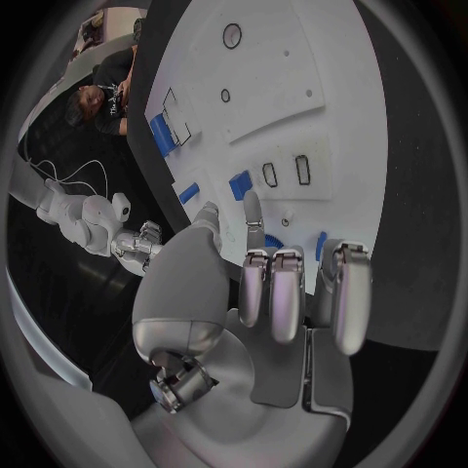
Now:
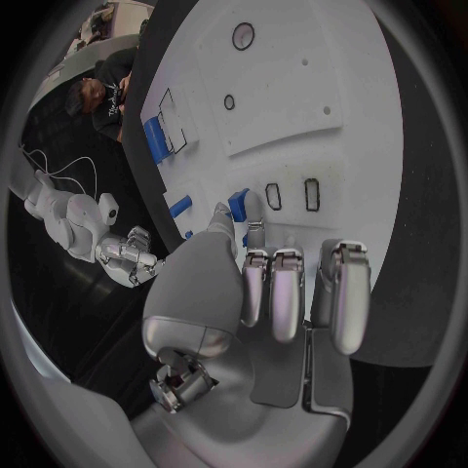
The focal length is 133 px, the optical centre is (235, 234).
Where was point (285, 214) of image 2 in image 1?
[281, 190]
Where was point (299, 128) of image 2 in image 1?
[286, 111]
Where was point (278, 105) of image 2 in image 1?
[266, 94]
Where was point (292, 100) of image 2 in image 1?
[278, 88]
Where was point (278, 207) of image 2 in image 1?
[274, 184]
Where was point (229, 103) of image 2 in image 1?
[225, 97]
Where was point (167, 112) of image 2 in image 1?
[170, 109]
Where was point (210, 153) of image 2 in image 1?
[212, 142]
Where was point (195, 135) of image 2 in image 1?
[198, 127]
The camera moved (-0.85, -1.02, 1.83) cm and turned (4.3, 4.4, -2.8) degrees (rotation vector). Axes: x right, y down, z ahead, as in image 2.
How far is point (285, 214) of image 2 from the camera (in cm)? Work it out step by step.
Match in image 1: (281, 190)
Lens distortion: too large to triangulate
Estimated depth ≈ 12.9 cm
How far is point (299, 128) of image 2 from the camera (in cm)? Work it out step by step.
Match in image 1: (286, 111)
Lens distortion: too large to triangulate
Estimated depth ≈ 8.3 cm
